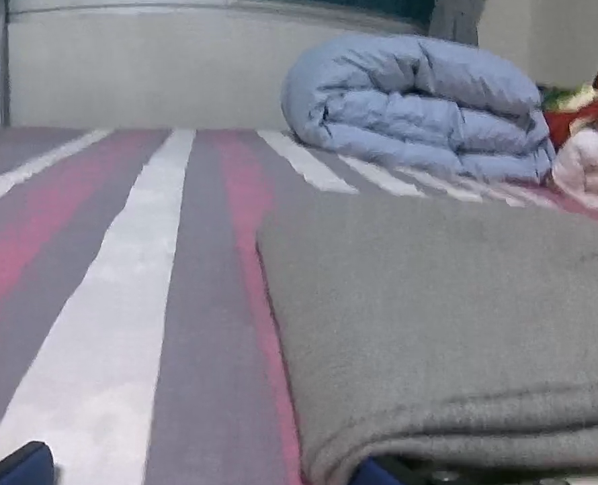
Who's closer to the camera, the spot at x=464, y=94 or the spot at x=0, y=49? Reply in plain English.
Should be the spot at x=464, y=94.
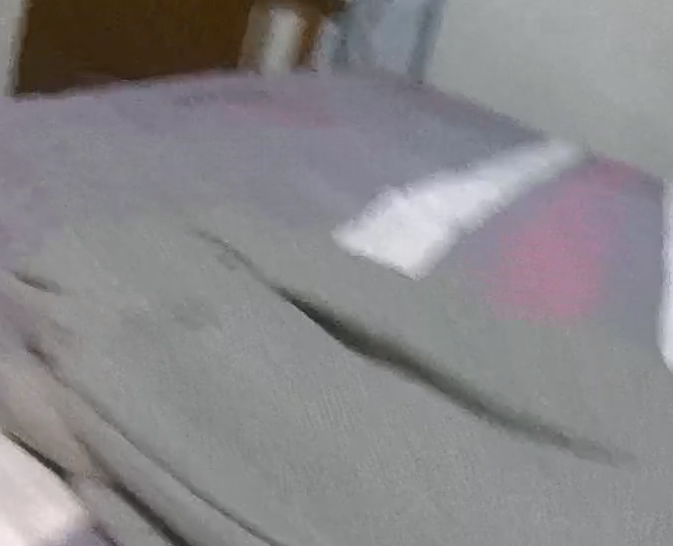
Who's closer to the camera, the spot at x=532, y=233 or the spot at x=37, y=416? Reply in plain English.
Should be the spot at x=37, y=416.
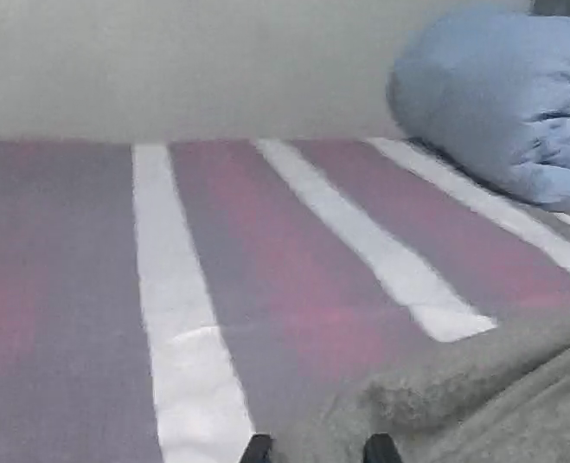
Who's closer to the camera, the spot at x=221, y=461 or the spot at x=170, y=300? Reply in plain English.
Should be the spot at x=221, y=461.
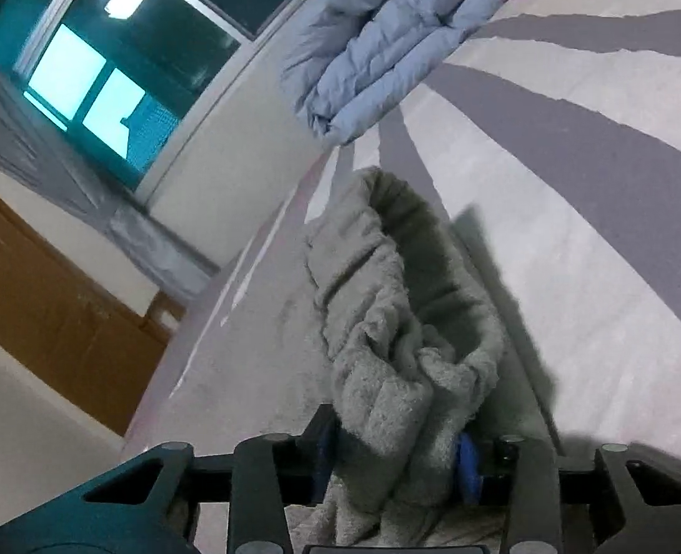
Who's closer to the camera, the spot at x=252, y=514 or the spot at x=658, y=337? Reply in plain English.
Should be the spot at x=252, y=514.
